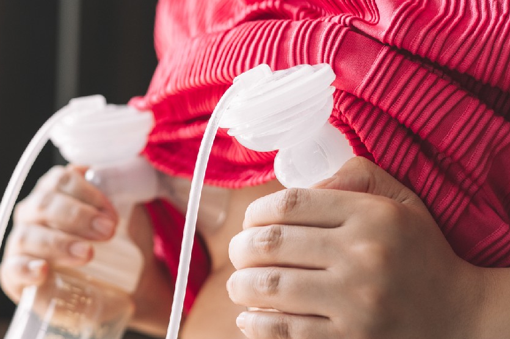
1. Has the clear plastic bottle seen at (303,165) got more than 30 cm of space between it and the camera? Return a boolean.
true
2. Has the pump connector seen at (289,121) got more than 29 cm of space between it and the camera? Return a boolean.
true
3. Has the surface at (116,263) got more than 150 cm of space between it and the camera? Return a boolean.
false
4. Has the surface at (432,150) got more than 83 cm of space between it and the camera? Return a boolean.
false
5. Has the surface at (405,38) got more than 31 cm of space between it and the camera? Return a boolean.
true
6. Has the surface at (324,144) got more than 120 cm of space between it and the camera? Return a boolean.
false
